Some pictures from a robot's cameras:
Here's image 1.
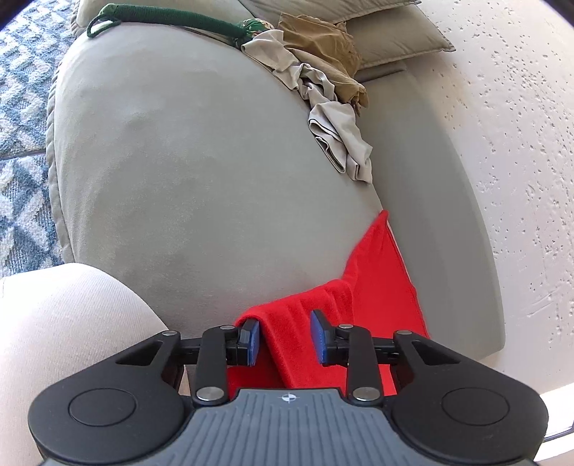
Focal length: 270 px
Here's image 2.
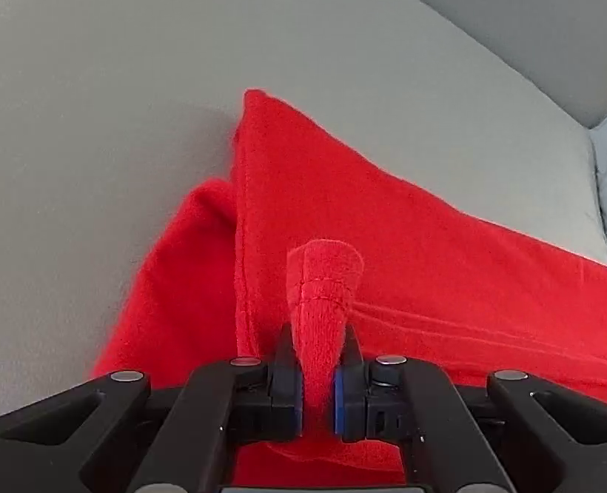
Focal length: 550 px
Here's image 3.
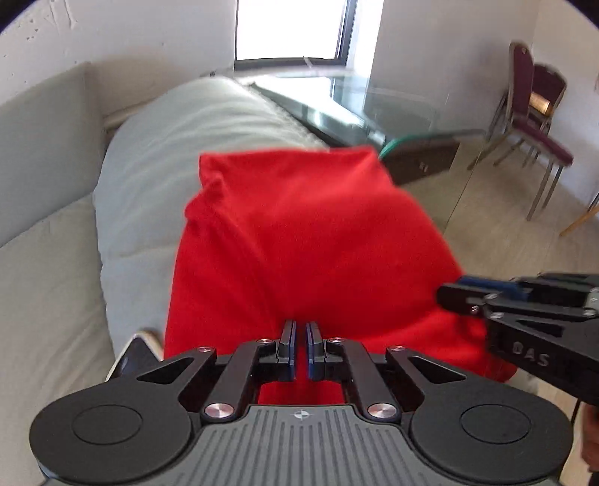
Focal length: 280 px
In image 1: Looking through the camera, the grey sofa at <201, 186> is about 19.1 centimetres away.
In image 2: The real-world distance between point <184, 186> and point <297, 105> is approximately 11.4 centimetres.
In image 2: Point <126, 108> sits 25.5 centimetres from the camera.
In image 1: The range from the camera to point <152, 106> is 17.2 centimetres.
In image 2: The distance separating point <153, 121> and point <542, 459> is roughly 23.9 centimetres.
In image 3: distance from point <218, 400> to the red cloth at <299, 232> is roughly 13.0 centimetres
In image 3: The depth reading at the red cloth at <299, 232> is 17.9 centimetres.
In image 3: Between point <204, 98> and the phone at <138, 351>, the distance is 41.9 centimetres.
